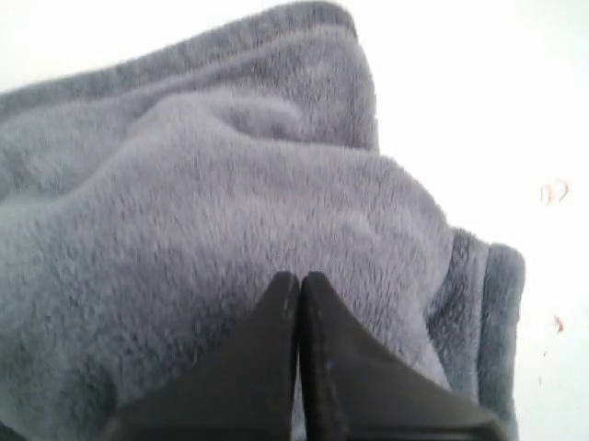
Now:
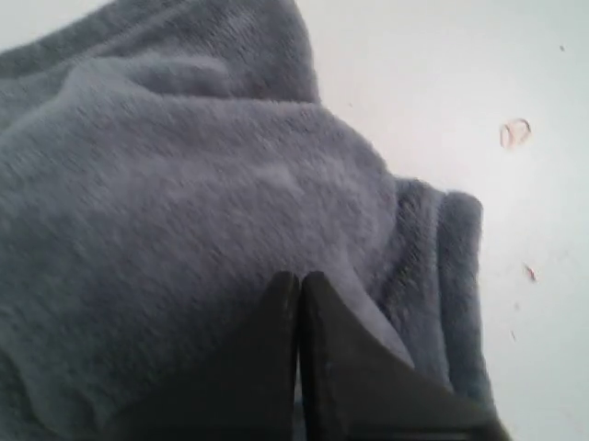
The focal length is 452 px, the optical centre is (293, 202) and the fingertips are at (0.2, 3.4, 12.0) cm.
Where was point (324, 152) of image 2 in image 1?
[394, 201]
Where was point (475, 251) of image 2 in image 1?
[517, 301]
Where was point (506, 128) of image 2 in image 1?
[546, 187]
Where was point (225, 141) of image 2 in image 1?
[308, 185]
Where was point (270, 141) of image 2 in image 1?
[346, 187]
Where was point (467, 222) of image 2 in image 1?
[512, 274]
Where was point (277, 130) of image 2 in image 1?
[352, 177]
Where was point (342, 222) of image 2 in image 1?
[414, 269]
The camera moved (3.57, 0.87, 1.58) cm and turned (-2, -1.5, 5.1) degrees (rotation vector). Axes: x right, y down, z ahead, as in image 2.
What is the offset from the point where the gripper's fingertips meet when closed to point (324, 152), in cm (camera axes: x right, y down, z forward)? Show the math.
In image 1: (394, 201)
Lens distortion: small
Corrected for the turn = (394, 201) rotated by (2, 1.5, -5.1) degrees = (405, 176)
Parallax in x = 405 − 324 = 81 px
Pixels from centre = 405 − 293 = 112 px
Depth = (focal length × move right − pixels from centre × move ahead) / parallax = (452 × 3.57 − 112 × 1.58) / 81 = (1613.64 − 176.96) / 81 = 1436.68 / 81 = 17.7 cm
Right of the camera = (x − centre x) × depth / focal length = (324 − 293) × 17.7 / 452 = 1.2 cm
Down from the camera = (y − centre y) × depth / focal length = (152 − 202) × 17.7 / 452 = -2.0 cm
From the fingertips = (right, down, depth) − fingertips = (1.2, -2.0, 17.7) − (0.2, 3.4, 12.0) = (1.0, -5.4, 5.7) cm
Is that point where the fingertips would close? no
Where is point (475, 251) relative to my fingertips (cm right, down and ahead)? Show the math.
In image 1: (517, 301)
Lens distortion: small
Corrected for the turn = (517, 301) rotated by (2, 1.5, -5.1) degrees = (538, 265)
Parallax in x = 538 − 475 = 63 px
Pixels from centre = 538 − 293 = 245 px
Depth = (focal length × move right − pixels from centre × move ahead) / parallax = (452 × 3.57 − 245 × 1.58) / 63 = (1613.64 − 387.1) / 63 = 1226.54 / 63 = 19.5 cm
Right of the camera = (x − centre x) × depth / focal length = (475 − 293) × 19.5 / 452 = 7.9 cm
Down from the camera = (y − centre y) × depth / focal length = (251 − 202) × 19.5 / 452 = 2.1 cm
From the fingertips = (right, down, depth) − fingertips = (7.9, 2.1, 19.5) − (0.2, 3.4, 12.0) = (7.7, -1.3, 7.5) cm
Is that point where the fingertips would close? no
